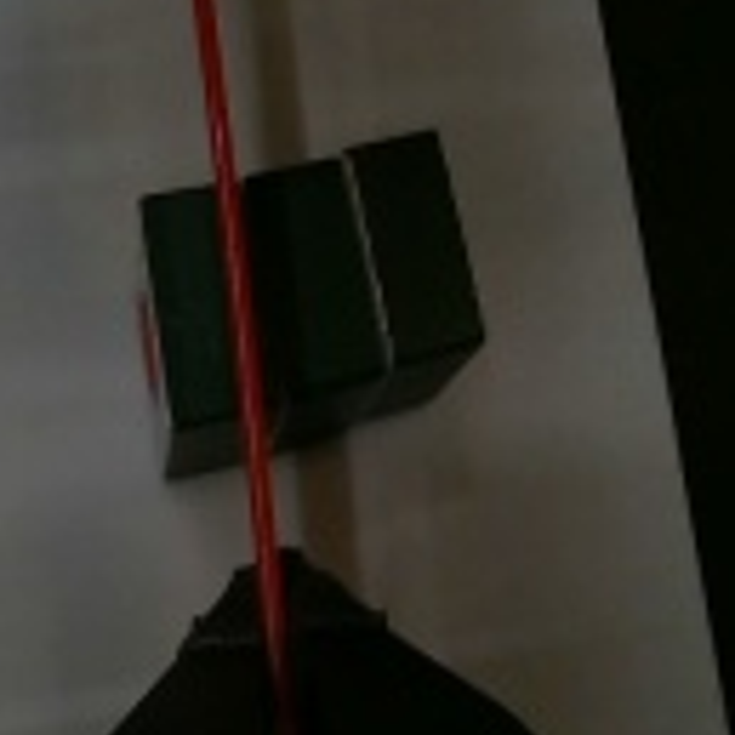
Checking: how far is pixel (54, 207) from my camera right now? 19.7 centimetres
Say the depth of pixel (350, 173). 16.2 centimetres
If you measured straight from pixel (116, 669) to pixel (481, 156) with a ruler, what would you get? 12.6 centimetres
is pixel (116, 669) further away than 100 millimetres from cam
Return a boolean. True
